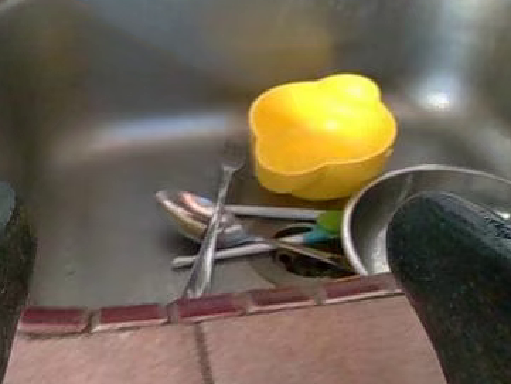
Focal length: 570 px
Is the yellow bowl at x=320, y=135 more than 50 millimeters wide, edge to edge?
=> Yes
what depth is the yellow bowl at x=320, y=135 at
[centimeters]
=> 42.2
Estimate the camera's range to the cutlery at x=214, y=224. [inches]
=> 15.4
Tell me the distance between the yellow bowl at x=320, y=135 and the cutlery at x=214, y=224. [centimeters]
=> 10.7
